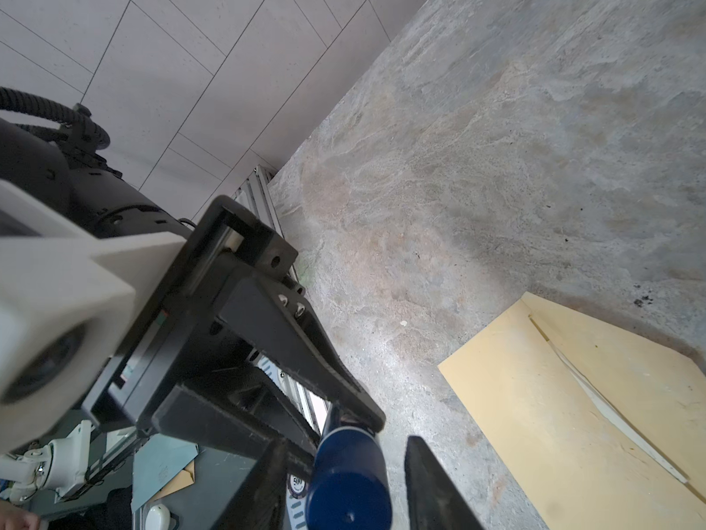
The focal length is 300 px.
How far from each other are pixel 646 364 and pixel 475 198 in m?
0.216

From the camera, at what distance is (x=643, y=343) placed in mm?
244

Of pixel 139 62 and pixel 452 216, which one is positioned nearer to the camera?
pixel 452 216

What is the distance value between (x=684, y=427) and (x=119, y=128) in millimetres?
819

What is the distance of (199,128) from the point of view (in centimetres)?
58.7

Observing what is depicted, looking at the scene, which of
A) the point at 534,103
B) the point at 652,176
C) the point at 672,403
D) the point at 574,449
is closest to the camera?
the point at 672,403

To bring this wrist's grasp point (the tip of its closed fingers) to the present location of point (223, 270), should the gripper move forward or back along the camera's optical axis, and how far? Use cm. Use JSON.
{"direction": "forward", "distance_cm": 2.1}

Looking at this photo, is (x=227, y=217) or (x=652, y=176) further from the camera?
(x=652, y=176)

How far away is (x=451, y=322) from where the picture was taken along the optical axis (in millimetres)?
345

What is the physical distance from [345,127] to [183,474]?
0.665 m

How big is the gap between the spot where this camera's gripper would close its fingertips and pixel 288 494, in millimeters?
389

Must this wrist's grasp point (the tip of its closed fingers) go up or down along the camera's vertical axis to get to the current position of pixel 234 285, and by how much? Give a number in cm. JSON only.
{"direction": "up", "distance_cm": 4.9}

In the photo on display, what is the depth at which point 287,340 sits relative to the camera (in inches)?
4.27

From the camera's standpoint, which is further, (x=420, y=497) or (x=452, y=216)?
(x=452, y=216)

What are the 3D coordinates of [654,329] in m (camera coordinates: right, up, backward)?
(0.250, -0.051, -0.255)

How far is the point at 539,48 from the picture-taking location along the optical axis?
38.8 cm

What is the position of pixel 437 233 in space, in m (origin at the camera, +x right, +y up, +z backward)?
(0.106, 0.035, -0.390)

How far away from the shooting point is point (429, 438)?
319 millimetres

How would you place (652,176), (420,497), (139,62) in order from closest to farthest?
(420,497) < (652,176) < (139,62)

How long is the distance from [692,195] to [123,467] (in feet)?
3.740

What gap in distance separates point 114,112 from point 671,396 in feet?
2.617

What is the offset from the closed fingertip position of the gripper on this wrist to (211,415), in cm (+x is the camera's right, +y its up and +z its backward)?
(-4.8, 0.4, -1.6)

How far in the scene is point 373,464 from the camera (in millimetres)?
87

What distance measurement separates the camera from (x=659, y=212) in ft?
0.910

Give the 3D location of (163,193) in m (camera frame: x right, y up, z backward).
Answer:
(-0.419, 0.145, -0.648)

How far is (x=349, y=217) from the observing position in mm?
484

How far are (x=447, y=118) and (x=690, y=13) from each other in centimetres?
22.4
